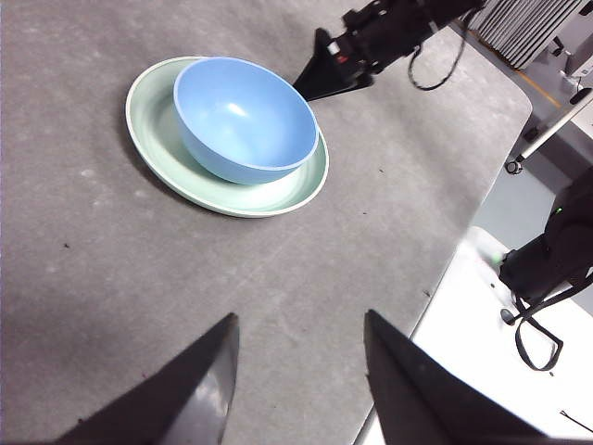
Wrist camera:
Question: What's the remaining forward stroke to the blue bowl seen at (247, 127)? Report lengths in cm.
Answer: 35.0 centimeters

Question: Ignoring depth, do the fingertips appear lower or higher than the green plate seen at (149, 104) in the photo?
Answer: lower

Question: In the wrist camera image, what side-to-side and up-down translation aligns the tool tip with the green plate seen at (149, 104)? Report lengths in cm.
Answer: left by 14.6 centimeters / up by 3.6 centimeters

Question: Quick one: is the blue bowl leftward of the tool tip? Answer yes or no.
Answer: yes

